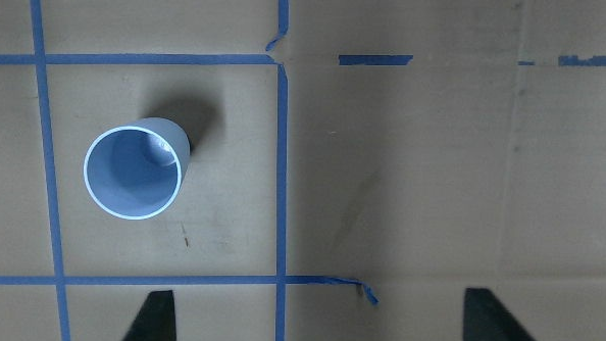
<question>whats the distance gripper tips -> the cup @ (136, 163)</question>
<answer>The cup @ (136, 163) is located 13.5 in from the end effector's fingertips.</answer>
